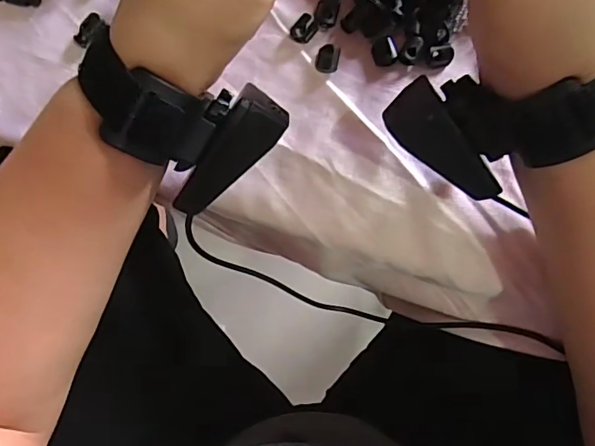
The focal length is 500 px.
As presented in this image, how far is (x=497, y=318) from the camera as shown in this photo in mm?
320

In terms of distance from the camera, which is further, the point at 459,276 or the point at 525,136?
the point at 459,276

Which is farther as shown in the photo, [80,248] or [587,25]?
[80,248]

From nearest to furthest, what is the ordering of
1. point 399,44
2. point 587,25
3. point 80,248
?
point 587,25, point 80,248, point 399,44

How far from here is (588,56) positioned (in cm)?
19.5

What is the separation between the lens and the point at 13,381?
234 mm

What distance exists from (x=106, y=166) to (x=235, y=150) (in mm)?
64

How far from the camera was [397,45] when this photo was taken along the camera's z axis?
292mm

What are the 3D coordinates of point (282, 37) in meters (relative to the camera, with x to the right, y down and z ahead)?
(-0.009, -0.111, 0.297)

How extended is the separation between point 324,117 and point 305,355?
0.545m

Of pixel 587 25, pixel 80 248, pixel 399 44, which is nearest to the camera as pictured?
pixel 587 25

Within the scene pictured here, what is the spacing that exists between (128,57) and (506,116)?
0.163m

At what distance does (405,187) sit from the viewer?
29.8cm

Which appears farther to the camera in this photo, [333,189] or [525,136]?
[333,189]

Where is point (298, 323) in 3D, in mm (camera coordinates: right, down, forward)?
(1, 157, 785)

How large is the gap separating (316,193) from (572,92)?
0.466 ft

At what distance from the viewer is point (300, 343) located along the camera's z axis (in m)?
0.779

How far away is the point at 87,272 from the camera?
0.765ft

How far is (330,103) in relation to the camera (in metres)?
0.298

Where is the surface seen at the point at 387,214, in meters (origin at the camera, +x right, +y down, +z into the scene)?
(0.053, -0.005, 0.301)

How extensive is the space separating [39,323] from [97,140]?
0.093 meters

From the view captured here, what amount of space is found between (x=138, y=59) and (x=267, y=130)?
7.1 cm

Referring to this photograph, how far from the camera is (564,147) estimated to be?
216mm
